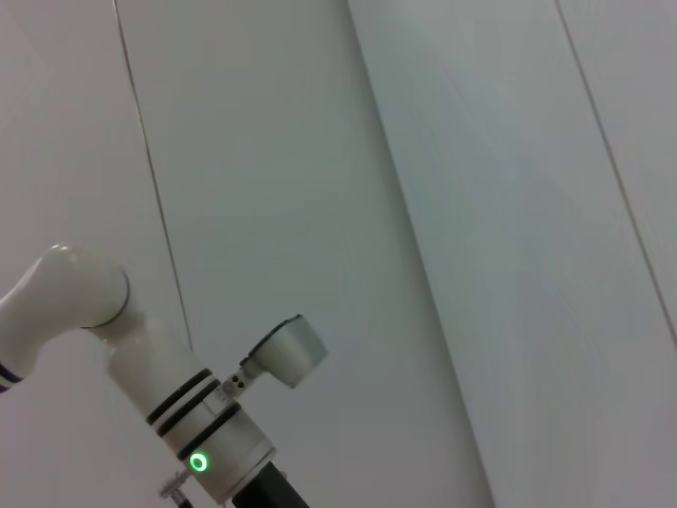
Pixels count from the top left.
> How much is the distance from the surface at x=365, y=382 to the surface at x=389, y=468?
13.5 cm
> How much is the distance from the surface at x=259, y=113 to the surface at x=263, y=47?
11.9 cm
> How much is the distance from the surface at x=44, y=460 to the surface at x=251, y=152?
53.0 cm
> What's the camera depth reading for the surface at x=263, y=47?
107.7 cm
> Please report the distance between the lens and the surface at x=263, y=383.
96.0 cm
> Tell me the distance between the camera and the surface at x=365, y=382.
101.8 cm
> How much distance separates the camera from the surface at x=44, y=460?
83.8 cm
> How far does the surface at x=259, y=113 lie from the point of view of this shot?
105.1 cm
